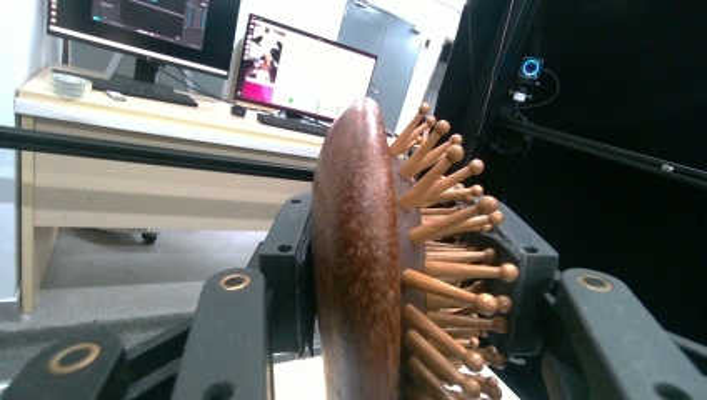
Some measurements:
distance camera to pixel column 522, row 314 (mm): 82
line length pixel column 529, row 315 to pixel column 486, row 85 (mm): 1368
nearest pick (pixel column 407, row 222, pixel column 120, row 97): pixel column 407, row 222
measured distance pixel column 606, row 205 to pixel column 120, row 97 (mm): 1593
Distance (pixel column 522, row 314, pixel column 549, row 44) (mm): 1501
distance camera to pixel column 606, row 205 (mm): 1141
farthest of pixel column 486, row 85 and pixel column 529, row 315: pixel column 486, row 85
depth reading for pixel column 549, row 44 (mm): 1294
